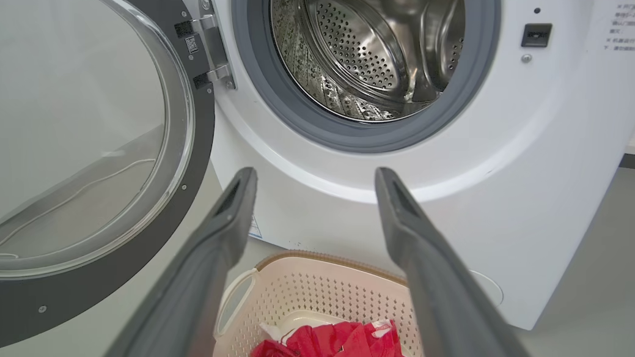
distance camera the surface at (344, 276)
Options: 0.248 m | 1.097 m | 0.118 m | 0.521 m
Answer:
0.521 m
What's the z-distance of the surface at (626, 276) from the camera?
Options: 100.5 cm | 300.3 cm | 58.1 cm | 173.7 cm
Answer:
58.1 cm
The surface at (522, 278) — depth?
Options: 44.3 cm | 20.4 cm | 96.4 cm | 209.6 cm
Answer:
44.3 cm
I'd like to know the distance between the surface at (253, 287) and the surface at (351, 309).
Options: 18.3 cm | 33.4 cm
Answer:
18.3 cm
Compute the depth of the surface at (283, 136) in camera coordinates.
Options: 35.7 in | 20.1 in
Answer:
20.1 in
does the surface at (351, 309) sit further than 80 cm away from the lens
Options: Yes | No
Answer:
No
